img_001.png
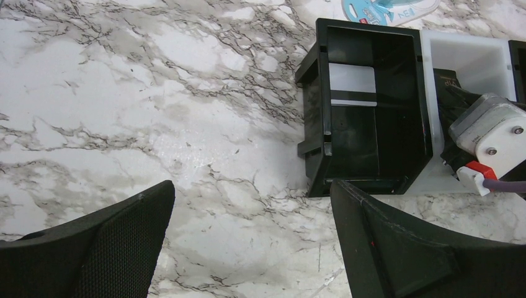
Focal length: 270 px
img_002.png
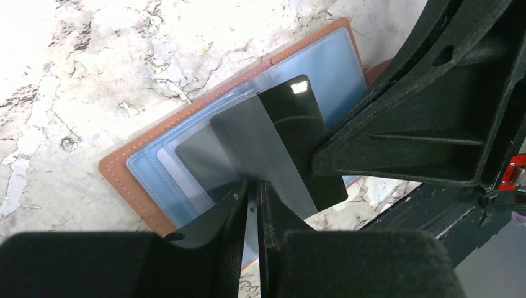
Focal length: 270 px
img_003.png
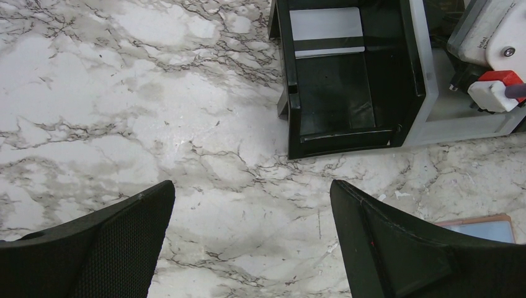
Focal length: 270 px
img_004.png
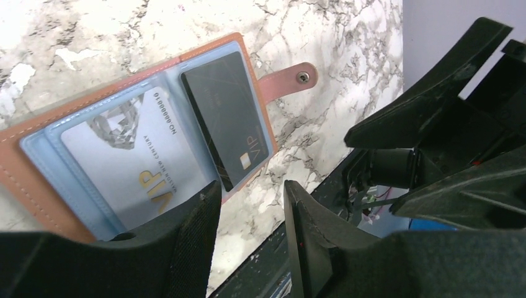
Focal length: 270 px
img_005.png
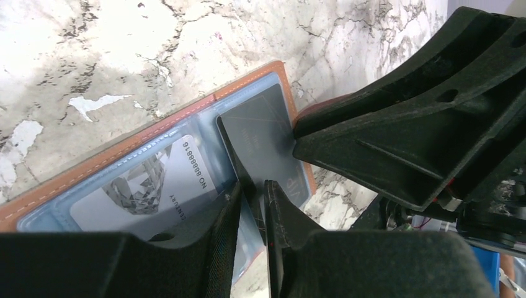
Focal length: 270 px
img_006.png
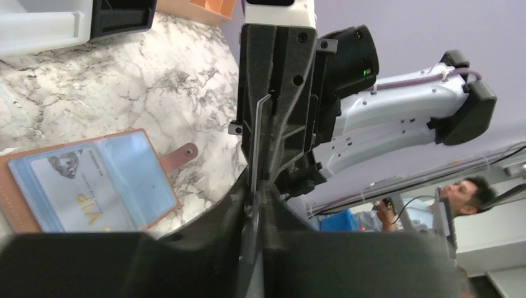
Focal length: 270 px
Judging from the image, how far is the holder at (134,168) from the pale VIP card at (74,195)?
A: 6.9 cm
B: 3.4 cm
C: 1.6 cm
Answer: A
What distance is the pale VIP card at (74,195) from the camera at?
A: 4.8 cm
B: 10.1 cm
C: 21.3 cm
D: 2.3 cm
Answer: C
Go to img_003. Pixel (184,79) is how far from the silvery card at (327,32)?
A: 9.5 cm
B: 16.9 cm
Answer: B
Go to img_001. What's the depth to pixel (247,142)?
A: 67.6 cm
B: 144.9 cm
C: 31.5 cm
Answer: C
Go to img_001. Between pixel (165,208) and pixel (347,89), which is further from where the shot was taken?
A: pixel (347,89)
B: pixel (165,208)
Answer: A
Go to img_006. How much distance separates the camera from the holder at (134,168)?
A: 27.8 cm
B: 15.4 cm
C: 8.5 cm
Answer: A
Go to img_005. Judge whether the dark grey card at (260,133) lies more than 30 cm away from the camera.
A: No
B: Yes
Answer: A
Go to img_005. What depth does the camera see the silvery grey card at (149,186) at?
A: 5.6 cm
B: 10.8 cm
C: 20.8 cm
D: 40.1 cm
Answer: B
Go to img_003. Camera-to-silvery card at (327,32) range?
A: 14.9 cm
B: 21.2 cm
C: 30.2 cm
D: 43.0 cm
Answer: C
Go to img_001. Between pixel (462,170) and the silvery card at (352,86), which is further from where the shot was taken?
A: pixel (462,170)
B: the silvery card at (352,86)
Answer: B
